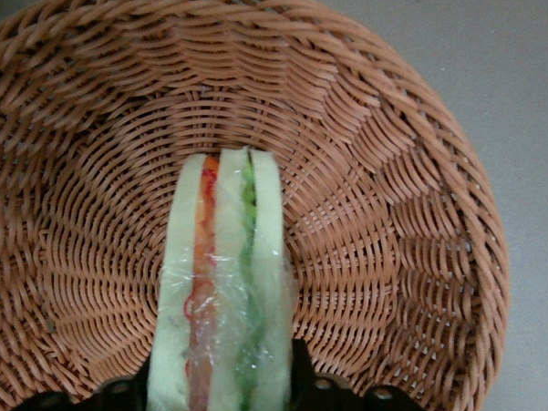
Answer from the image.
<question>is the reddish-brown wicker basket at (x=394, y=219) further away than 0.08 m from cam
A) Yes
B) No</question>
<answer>A</answer>
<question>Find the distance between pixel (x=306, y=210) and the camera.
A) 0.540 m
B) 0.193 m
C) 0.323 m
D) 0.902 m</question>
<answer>B</answer>
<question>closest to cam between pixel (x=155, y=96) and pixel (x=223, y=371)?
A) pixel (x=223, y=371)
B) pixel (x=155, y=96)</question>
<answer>A</answer>
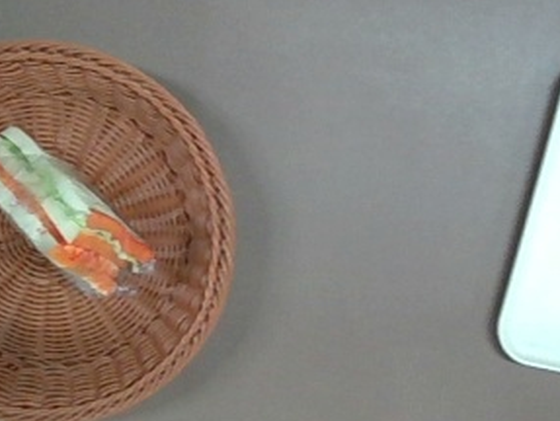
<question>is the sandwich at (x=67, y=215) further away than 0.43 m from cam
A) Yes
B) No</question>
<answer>A</answer>
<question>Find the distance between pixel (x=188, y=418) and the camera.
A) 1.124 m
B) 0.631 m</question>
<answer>B</answer>
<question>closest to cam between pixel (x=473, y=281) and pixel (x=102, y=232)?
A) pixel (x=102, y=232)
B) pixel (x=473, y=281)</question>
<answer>A</answer>
